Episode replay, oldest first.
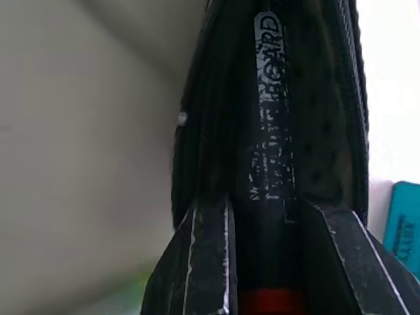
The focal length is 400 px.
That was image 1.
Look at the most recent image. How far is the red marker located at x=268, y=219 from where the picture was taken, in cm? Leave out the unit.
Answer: 8.8
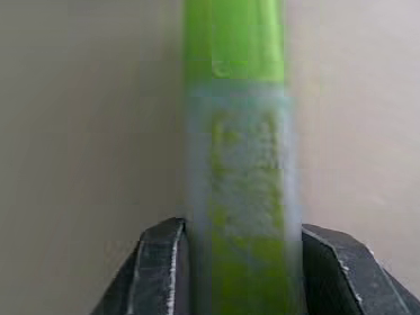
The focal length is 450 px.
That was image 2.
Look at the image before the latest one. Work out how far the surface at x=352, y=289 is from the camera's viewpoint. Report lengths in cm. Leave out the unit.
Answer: 6.0
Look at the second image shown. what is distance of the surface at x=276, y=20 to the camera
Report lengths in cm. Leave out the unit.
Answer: 10.3
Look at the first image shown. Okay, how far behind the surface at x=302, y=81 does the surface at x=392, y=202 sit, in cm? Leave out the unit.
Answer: 27.0
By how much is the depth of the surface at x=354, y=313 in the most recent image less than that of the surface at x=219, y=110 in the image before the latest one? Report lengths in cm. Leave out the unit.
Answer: 3.4
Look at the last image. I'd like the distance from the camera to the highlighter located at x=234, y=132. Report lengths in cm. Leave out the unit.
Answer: 9.2
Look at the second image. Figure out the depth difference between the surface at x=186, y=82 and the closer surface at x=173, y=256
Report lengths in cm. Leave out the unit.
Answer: 2.3
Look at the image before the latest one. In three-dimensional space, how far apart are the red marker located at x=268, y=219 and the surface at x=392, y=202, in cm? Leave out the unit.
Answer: 33.0
